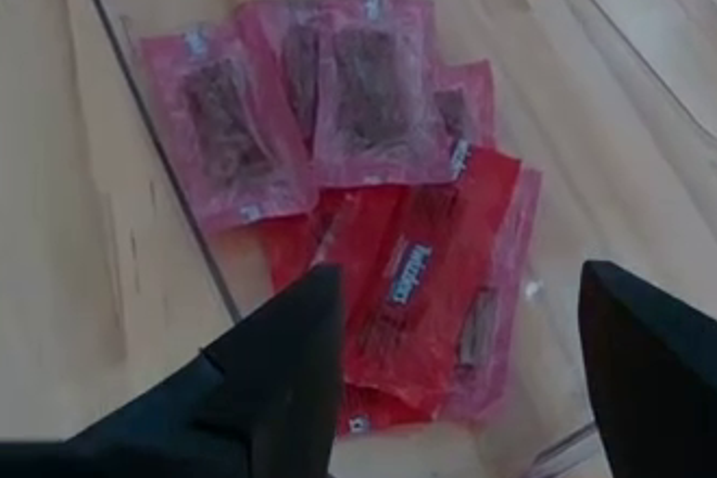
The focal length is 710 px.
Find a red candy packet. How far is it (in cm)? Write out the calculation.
Pixel: (224, 116)
Edge pixels: (165, 145), (285, 105)
Size in the image = √((285 - 165)² + (145 - 105)²) = 126 px
Real size ≈ 5.3 cm
Depth = focal length × real size / size in the image = 710 × 5.3 / 126 = 29.9 cm
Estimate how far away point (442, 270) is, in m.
0.265
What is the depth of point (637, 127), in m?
0.347
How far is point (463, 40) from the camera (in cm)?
36.0
